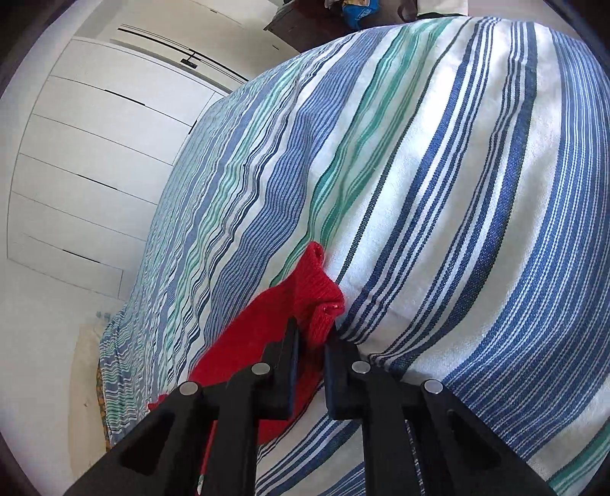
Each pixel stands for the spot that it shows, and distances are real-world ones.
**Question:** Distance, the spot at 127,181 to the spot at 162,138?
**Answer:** 49 centimeters

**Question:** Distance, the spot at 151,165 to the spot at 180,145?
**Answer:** 31 centimeters

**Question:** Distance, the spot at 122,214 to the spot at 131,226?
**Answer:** 15 centimeters

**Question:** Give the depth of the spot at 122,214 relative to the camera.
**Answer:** 163 centimeters

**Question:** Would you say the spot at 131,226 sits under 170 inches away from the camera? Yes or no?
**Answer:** Yes

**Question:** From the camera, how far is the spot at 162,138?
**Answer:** 154 centimeters

